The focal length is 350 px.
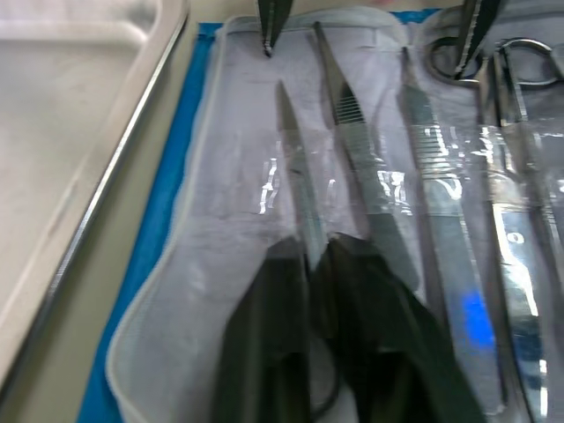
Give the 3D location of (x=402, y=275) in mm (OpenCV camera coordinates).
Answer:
(33, 18, 97)

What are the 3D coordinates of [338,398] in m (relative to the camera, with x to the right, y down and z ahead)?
(0.013, 0.043, 0.079)

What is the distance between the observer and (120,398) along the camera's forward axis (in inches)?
3.55

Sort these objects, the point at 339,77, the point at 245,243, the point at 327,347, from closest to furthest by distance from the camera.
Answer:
the point at 327,347 < the point at 245,243 < the point at 339,77

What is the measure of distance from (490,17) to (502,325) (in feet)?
0.331

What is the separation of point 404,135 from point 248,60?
7.5 cm

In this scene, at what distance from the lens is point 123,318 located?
0.332ft

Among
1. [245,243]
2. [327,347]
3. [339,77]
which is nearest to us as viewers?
[327,347]

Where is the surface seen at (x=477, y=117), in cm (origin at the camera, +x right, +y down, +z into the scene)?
(6.9, -3.4, 12.2)

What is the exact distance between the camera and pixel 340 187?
0.375 feet

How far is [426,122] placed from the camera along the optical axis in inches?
4.82

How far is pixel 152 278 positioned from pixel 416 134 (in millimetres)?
100

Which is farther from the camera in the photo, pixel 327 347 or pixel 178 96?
pixel 178 96

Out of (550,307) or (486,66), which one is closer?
(550,307)

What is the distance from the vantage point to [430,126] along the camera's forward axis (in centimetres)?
12.2

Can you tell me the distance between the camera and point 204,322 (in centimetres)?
10.2

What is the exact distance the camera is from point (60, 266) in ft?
0.299

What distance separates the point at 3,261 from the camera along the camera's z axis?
0.130m

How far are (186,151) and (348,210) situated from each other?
6.3 cm

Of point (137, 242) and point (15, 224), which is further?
point (15, 224)

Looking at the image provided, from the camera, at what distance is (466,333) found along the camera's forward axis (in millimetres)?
88

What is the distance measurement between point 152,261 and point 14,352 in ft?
0.133

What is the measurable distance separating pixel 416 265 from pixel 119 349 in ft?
0.286
